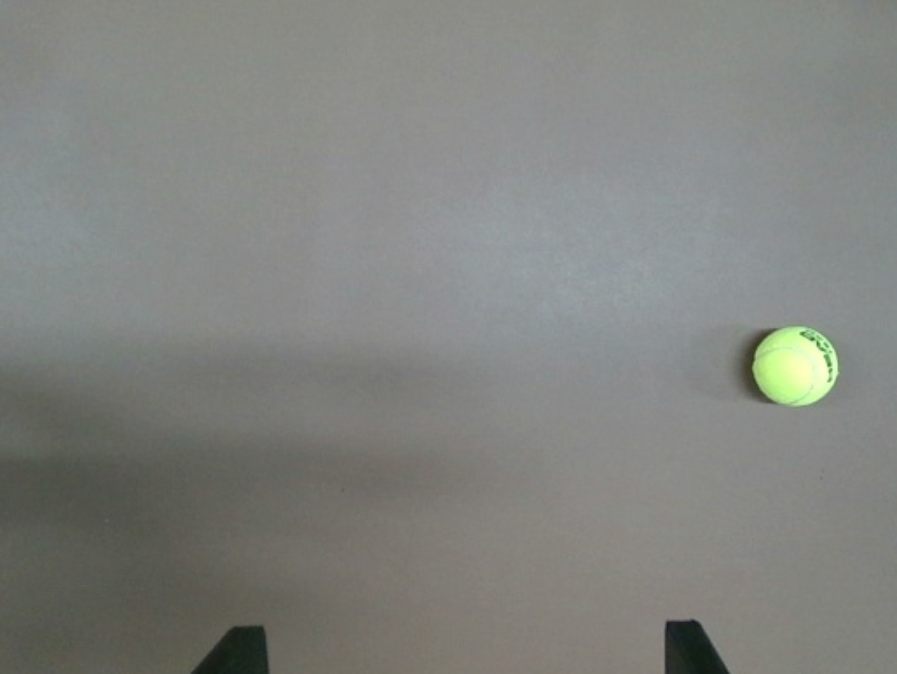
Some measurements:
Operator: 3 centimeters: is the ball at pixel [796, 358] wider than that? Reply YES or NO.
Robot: YES
